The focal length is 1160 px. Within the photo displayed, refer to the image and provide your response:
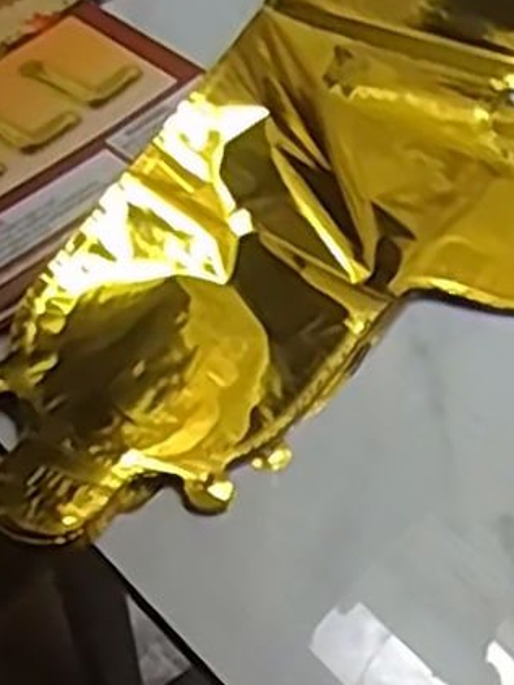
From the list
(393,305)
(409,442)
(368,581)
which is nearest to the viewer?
(368,581)

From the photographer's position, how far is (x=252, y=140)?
19.54 inches

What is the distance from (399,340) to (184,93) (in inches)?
6.02

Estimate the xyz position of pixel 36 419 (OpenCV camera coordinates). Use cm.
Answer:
(-7.8, 2.7, 40.7)

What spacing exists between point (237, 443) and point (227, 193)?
0.12 meters

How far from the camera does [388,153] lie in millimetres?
499

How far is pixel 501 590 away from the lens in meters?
0.37

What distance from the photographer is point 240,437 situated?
1.338ft

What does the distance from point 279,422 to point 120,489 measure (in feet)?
0.20

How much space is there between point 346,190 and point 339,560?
0.17 meters

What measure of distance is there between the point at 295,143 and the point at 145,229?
8.1 centimetres

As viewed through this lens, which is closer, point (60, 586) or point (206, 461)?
point (206, 461)

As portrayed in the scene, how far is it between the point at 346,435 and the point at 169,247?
4.29 inches

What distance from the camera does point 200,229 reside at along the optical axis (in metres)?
0.47

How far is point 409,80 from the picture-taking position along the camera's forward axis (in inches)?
21.52

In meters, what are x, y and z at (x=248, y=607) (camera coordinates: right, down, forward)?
(-0.003, 0.085, 0.366)

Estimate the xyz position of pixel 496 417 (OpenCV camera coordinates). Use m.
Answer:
(0.086, 0.027, 0.416)

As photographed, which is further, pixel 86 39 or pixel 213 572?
pixel 86 39

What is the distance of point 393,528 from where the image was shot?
38.3 centimetres

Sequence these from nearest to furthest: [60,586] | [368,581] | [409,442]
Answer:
[368,581], [409,442], [60,586]

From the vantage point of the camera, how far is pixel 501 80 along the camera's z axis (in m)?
0.55

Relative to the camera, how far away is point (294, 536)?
15.10 inches

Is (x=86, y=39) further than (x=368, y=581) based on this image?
Yes
